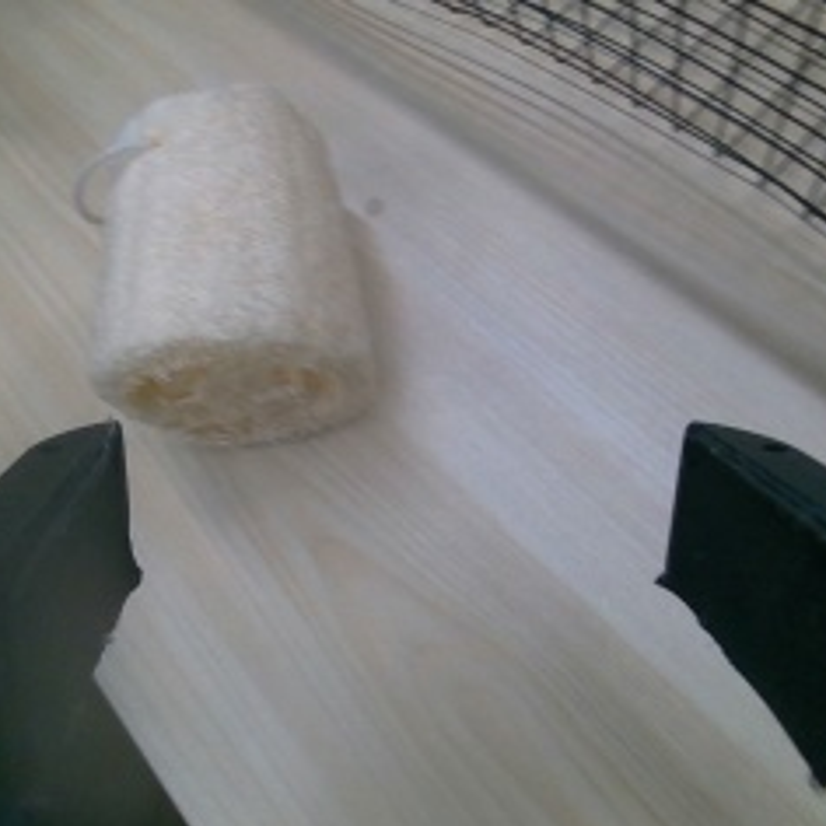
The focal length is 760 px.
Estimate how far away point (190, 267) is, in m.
0.16
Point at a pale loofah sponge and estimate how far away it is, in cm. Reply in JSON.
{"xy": [232, 358], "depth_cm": 15.9}
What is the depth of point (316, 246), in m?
0.17
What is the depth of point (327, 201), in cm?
18.1
